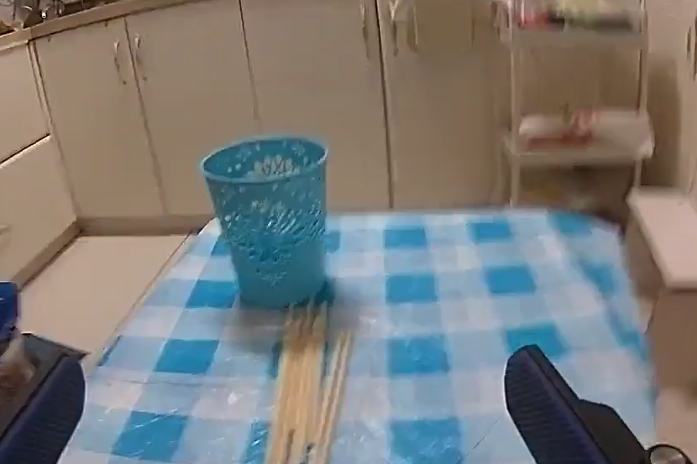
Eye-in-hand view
the turquoise perforated plastic basket near (x=265, y=185) size along longest axis - 19.5cm
required jaw opening for the turquoise perforated plastic basket near (x=265, y=185) - 10.8cm
depth to the turquoise perforated plastic basket near (x=265, y=185) - 48.7cm
